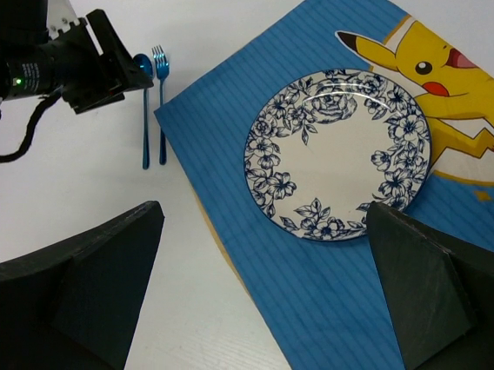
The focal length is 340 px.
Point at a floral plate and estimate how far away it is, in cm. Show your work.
Location: (339, 143)
Endpoints: (258, 204), (415, 101)
Size in pixels = sqrt((415 - 258)**2 + (204 - 101)**2) = 188 px
Real size ~ 21.3 cm
Distance from the camera = focal length * real size / size in pixels = 340 * 21.3 / 188 = 38.5 cm
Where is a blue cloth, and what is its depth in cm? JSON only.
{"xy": [316, 292], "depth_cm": 36.1}
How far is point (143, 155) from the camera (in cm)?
52.2
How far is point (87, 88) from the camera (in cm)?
40.7
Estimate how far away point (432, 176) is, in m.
0.365
